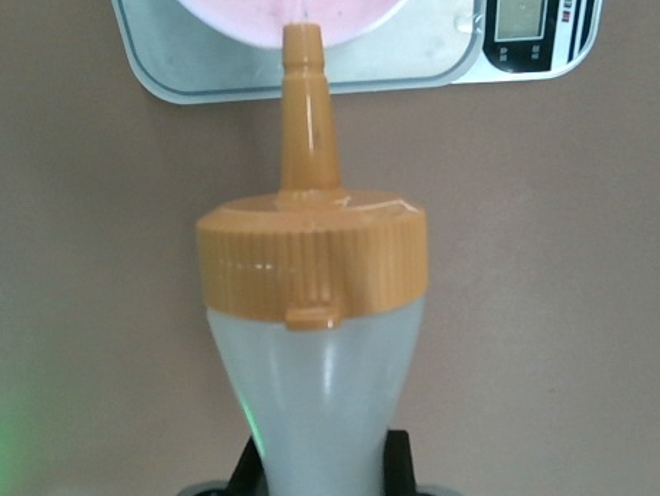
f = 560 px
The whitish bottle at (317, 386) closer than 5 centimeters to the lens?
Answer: nope
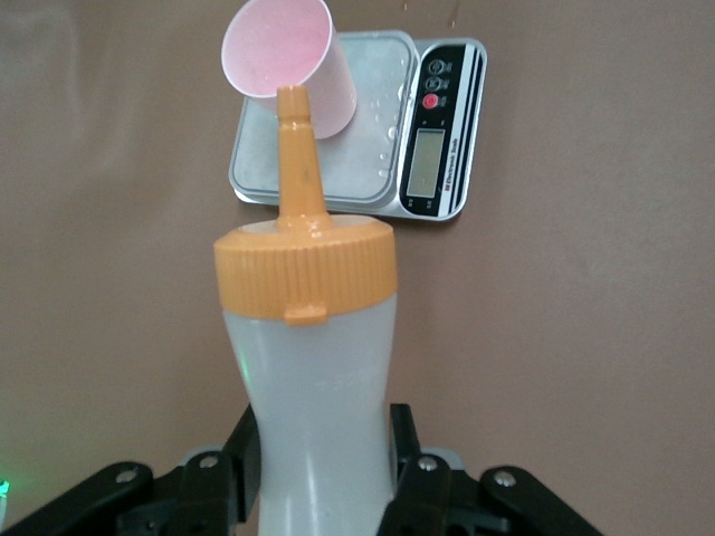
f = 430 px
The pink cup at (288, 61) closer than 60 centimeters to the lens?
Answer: yep
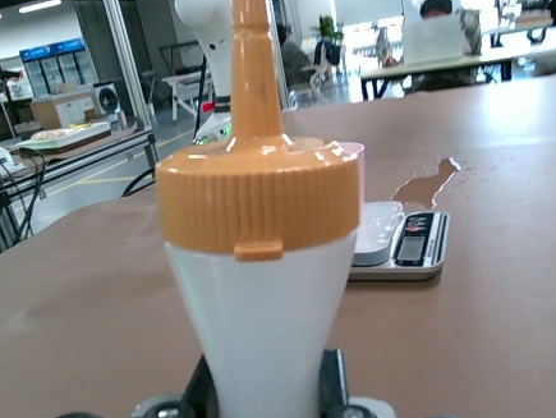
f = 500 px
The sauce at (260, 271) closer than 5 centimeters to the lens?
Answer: nope
